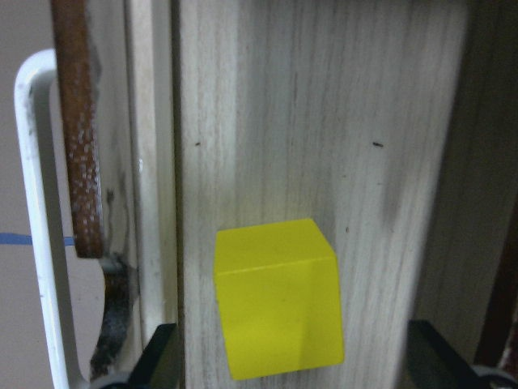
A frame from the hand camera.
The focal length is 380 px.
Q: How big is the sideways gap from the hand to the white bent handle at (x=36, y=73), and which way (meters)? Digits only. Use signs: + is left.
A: +0.09
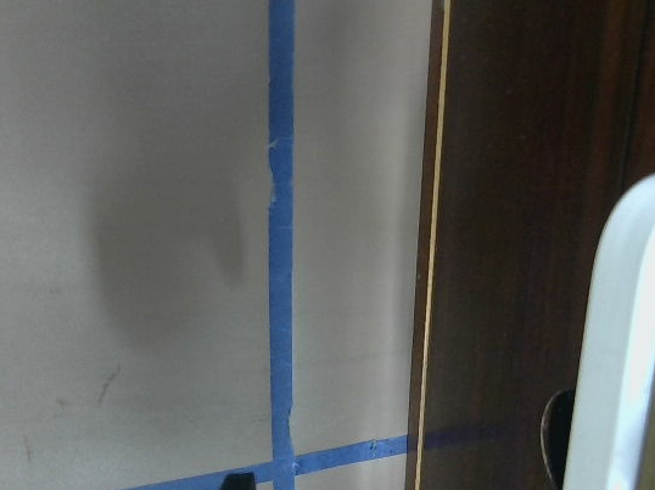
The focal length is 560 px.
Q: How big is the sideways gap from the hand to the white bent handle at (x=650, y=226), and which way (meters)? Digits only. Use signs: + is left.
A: -0.04
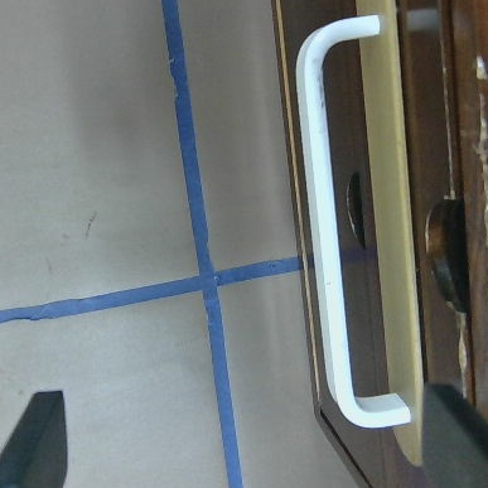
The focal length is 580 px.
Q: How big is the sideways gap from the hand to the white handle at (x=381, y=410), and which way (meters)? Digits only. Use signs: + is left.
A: -0.06
